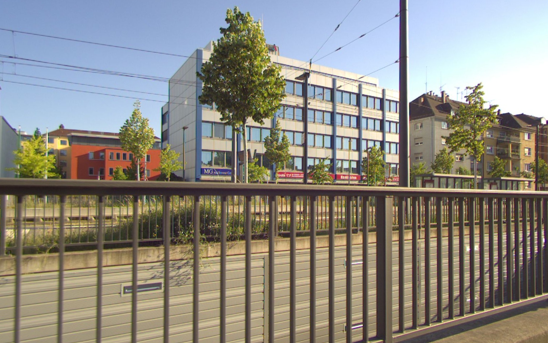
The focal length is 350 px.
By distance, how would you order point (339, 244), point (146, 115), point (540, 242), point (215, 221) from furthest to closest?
point (146, 115) → point (339, 244) → point (215, 221) → point (540, 242)

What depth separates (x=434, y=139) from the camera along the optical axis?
64.8 m

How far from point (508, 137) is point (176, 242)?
83.1 metres

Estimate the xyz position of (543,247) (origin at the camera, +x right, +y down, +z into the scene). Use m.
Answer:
(2.42, 0.66, 3.20)

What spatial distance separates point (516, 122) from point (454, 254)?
3112 inches

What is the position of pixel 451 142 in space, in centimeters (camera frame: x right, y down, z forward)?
(698, -108, 1410)

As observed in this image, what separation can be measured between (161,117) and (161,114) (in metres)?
0.64

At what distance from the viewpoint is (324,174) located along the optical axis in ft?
168

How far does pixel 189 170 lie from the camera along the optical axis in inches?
1702

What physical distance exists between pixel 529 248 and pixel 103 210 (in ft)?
54.8

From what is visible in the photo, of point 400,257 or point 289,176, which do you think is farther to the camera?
point 289,176

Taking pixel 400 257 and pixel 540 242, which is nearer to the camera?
pixel 540 242

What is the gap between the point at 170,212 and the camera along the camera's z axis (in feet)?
23.6

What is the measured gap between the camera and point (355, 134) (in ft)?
180

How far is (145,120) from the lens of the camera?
21341 millimetres

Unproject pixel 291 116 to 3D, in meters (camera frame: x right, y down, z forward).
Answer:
(2.32, -7.26, 49.11)

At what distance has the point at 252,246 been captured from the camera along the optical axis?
7347 millimetres

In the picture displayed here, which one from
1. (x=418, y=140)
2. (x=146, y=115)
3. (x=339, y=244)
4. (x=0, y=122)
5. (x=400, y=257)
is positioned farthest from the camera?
(x=418, y=140)

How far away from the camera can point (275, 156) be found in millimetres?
26277

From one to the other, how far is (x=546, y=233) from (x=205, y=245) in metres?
5.27

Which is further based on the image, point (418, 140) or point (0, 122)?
point (418, 140)

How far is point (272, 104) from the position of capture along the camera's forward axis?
8581mm

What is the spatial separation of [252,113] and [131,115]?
14994 millimetres
